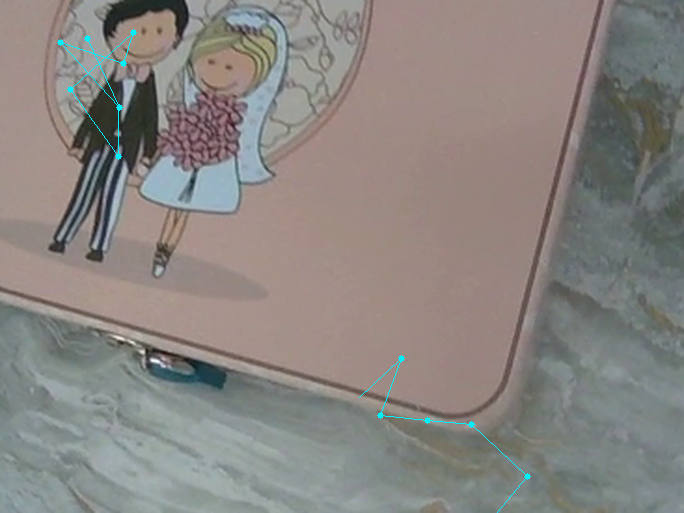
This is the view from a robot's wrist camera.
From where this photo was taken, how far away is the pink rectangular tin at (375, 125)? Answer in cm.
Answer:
21.4 cm, roughly.
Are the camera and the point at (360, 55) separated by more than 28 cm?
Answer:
No
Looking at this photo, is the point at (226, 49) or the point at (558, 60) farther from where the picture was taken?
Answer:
The point at (226, 49), it's more distant.
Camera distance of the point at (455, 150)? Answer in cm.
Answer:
The point at (455, 150) sits about 20.5 cm away.
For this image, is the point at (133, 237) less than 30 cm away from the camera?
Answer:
Yes
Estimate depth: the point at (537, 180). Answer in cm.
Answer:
About 19.6 cm.
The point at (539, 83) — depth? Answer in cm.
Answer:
20.3 cm or so.
